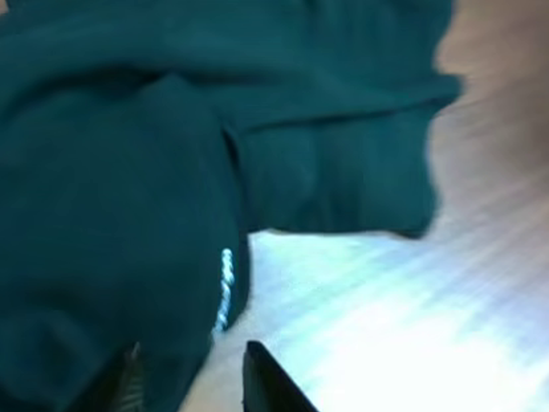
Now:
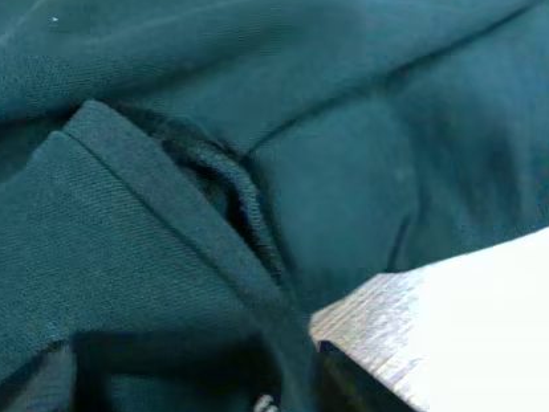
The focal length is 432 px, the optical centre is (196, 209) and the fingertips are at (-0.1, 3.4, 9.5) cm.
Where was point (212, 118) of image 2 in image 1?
[228, 109]
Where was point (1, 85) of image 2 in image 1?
[125, 48]
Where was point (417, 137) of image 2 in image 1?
[320, 160]
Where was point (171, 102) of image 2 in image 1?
[210, 91]
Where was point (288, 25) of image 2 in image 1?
[279, 74]
